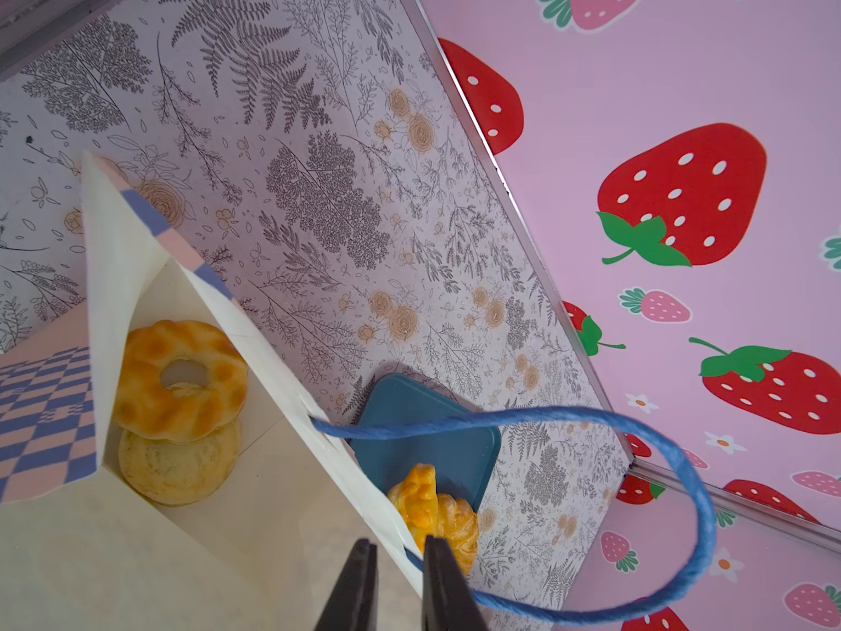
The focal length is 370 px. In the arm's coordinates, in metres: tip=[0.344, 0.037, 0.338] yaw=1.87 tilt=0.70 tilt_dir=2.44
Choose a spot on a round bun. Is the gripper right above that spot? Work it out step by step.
Round bun: at (180, 467)
Where the gripper would land: (318, 465)
Gap right in the picture ≈ -0.037 m
Gap up in the picture ≈ -0.064 m
Picture right, in the arm's axes = (cos(yaw), sin(yaw)) = (cos(1.87), sin(1.87)) = (-0.295, 0.956)
Picture up, in the arm's axes = (-sin(yaw), cos(yaw)) = (-0.956, -0.295)
Move = gap right · picture right + gap up · picture up = -0.037 · (-0.295, 0.956) + (-0.064) · (-0.956, -0.295) = (0.072, -0.016) m
New position = tip + move = (0.344, 0.037) + (0.072, -0.016) = (0.416, 0.021) m
Distance to move = √(0.072² + (-0.016)²) = 0.074 m
Lined up (within 0.02 m)? 0.074 ≥ 0.02, so no
